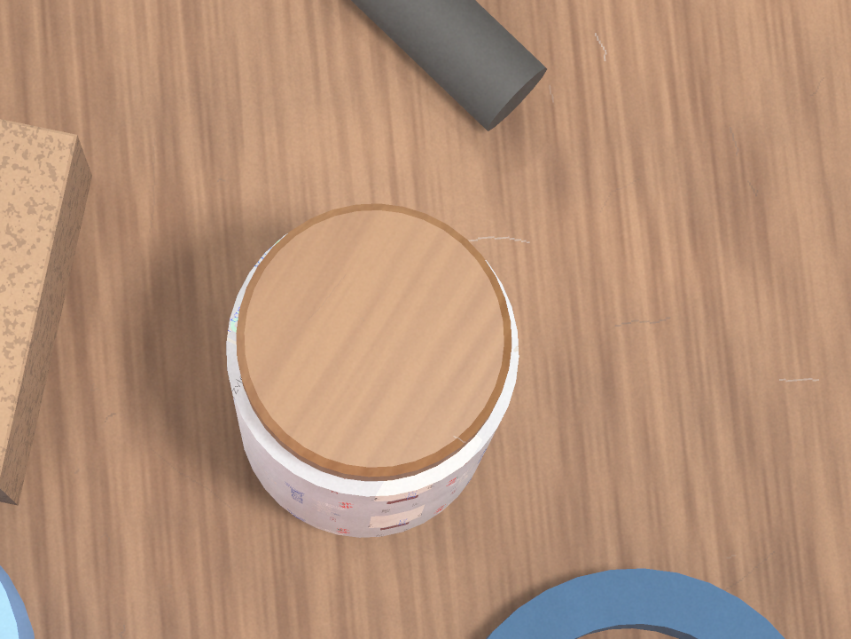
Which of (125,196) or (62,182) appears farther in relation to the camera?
(125,196)

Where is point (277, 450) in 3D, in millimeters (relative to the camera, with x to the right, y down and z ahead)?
(-35, 31, 704)

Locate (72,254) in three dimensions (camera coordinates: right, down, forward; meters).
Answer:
(-0.100, -0.018, 0.831)

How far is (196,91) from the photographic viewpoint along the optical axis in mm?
846

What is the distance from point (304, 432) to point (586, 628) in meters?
0.148

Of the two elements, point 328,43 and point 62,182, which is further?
point 328,43

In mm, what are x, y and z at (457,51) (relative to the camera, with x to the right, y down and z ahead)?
(9, -75, 825)

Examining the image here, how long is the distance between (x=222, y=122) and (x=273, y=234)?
0.036 metres

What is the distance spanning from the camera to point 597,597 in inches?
31.64

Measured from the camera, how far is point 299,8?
2.792ft

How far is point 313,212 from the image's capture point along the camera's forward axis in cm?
84.2

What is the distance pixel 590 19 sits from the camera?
2.801 feet

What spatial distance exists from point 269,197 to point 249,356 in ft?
0.522

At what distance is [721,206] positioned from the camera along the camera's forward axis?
0.847m

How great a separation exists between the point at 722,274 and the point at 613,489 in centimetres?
6.9

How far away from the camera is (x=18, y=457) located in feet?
2.631

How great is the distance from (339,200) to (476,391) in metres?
0.165

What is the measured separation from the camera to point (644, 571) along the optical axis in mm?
805

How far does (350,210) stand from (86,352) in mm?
162

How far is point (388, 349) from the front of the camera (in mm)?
691

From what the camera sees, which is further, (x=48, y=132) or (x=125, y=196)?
(x=125, y=196)
